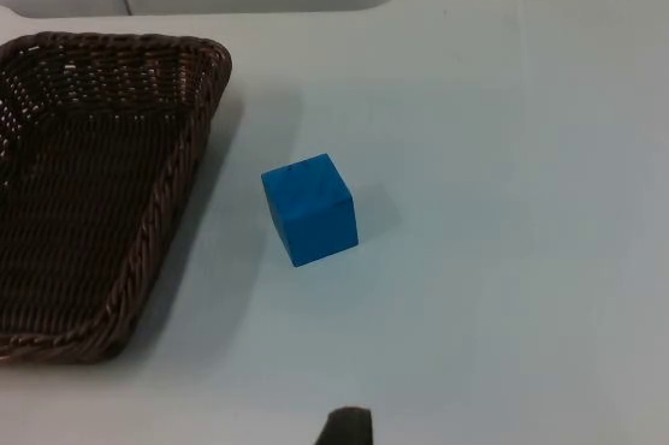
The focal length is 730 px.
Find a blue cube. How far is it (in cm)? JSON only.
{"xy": [311, 208], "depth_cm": 47.5}
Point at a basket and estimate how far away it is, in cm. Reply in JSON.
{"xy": [98, 191], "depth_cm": 55.2}
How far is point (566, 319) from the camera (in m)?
0.468
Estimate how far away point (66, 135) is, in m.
0.596
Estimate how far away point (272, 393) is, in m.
0.444
